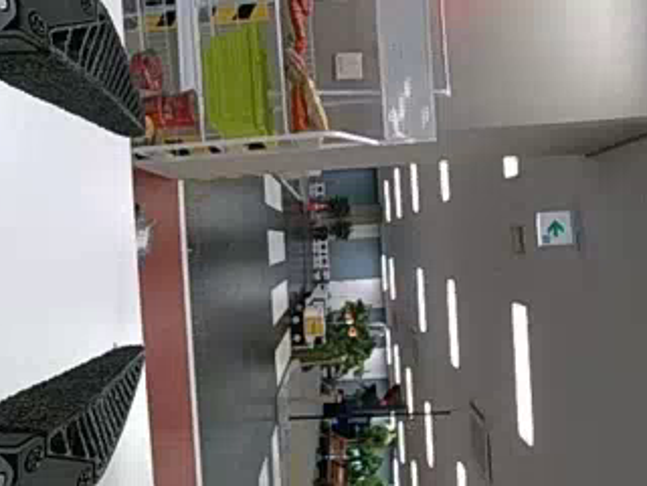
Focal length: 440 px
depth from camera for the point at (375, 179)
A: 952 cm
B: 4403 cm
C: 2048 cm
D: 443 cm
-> A
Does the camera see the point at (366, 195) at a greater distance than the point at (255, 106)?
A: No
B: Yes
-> B
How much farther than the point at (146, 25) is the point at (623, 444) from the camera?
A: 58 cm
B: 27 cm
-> A
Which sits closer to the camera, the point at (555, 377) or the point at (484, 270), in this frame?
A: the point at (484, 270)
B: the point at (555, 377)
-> B
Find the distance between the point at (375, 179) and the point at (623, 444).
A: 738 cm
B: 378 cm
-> A
